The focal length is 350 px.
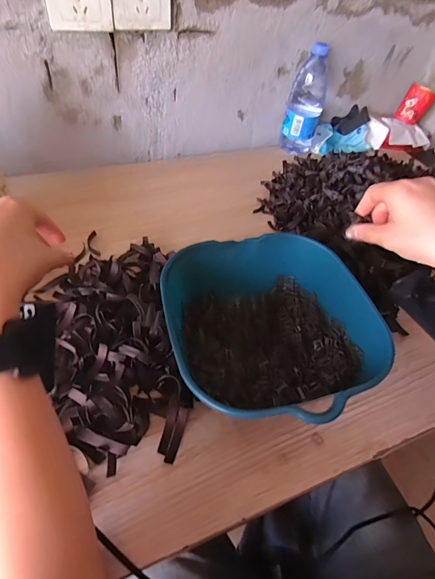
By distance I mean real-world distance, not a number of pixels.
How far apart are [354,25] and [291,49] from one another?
134 mm

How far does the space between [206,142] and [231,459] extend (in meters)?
0.60

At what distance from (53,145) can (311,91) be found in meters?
0.49

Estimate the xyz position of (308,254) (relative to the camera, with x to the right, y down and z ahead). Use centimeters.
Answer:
(11.3, -4.4, 43.3)

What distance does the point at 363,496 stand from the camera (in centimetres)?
48.3

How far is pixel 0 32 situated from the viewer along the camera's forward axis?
1.576 feet

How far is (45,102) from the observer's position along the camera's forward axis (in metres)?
0.56

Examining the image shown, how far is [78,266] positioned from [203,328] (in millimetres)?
202

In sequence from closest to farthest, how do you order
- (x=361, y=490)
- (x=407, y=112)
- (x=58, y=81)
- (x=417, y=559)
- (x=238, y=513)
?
(x=238, y=513)
(x=417, y=559)
(x=361, y=490)
(x=58, y=81)
(x=407, y=112)

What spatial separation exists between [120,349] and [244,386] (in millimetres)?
143

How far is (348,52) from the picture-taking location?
702 mm

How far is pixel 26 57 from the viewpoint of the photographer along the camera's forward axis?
0.51 metres

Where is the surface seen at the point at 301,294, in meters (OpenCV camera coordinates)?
(0.107, 0.007, 0.444)

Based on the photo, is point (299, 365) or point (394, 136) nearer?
point (299, 365)

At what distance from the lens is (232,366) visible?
1.100 ft

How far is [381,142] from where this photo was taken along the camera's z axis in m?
0.78

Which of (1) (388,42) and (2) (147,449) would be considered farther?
(1) (388,42)

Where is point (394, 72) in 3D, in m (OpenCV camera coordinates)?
(0.389, -0.478, 0.767)

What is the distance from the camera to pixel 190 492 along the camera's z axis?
31.1 cm

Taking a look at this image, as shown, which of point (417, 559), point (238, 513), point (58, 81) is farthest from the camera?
point (58, 81)

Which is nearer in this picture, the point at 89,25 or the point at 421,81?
the point at 89,25

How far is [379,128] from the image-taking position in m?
0.77

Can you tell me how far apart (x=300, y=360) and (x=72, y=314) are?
0.26 metres
